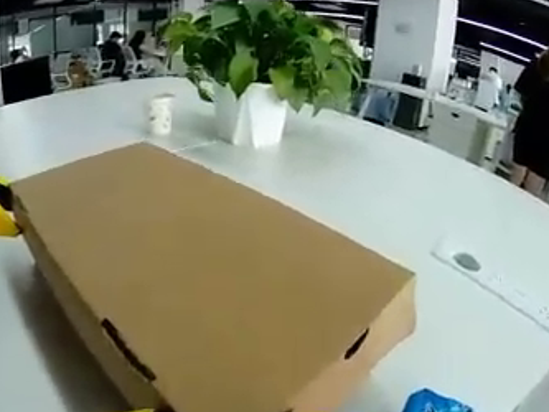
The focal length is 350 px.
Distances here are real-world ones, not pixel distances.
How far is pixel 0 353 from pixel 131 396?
0.161 meters

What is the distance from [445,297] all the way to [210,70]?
0.520m

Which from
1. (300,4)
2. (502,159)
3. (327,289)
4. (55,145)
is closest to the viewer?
(327,289)

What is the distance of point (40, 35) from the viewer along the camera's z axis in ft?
15.263

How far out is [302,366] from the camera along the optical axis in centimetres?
12.0

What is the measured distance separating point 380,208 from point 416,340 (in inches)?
10.08

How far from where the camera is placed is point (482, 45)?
514.5 cm

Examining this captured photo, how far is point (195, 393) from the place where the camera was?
0.104m

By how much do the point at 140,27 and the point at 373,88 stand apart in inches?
177.55

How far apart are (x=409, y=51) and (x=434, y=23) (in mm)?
642

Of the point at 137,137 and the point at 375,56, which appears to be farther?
the point at 375,56

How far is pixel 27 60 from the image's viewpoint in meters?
1.946

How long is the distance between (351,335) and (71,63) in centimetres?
571.8

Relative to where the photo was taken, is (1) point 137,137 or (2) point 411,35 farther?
(2) point 411,35

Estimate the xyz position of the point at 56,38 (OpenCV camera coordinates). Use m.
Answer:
(-3.714, -3.201, 4.865)

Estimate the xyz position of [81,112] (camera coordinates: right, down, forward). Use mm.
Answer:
(-555, -295, 894)

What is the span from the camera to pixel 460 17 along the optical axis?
5.094 m

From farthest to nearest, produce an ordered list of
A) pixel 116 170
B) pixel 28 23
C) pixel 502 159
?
1. pixel 28 23
2. pixel 502 159
3. pixel 116 170

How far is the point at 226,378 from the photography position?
4.38 inches

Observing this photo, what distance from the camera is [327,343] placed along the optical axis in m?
0.132

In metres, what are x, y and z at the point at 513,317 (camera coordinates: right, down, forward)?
(0.276, 0.111, 0.313)

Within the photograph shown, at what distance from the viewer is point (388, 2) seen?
465.8cm
